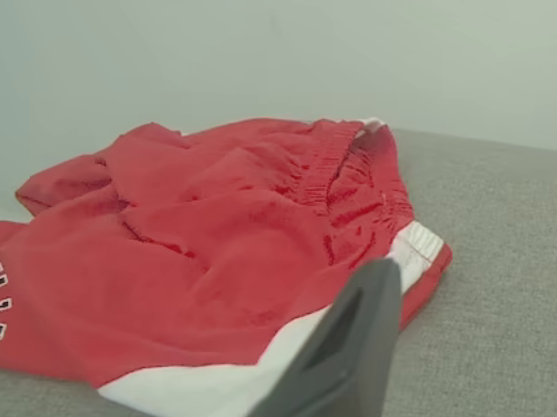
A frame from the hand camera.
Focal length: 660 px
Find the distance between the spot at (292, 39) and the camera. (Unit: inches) 27.9
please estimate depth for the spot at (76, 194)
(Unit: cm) 41.8
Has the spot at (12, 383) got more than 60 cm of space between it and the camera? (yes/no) No.
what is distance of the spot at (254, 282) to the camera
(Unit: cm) 30.9
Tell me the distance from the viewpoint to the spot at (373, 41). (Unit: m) 0.672
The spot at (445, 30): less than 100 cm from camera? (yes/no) Yes.
